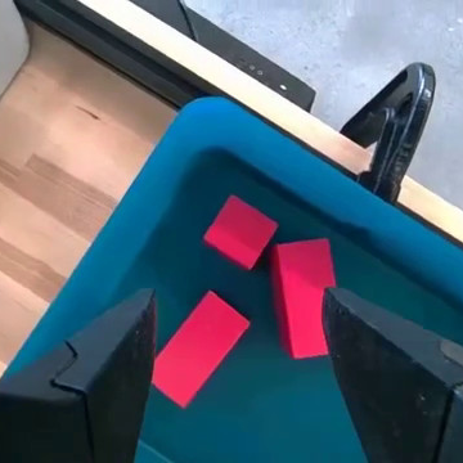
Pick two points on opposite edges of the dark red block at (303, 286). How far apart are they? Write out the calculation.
Actual size ≈ 6.0 cm
Endpoints: (299, 242), (311, 356)
Apparent size = √((311 − 299)² + (356 − 242)²) = 115 px
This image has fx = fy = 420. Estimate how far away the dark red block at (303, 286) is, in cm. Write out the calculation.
Depth = focal length × actual size ÷ apparent size = 420 × 6.0 ÷ 115 = 21.9 cm
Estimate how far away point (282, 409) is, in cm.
25.0
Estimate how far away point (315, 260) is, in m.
0.224
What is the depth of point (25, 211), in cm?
25.8
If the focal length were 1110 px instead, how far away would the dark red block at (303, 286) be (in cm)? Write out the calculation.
Depth = focal length × actual size ÷ apparent size = 1110 × 6.0 ÷ 115 = 57.9 cm
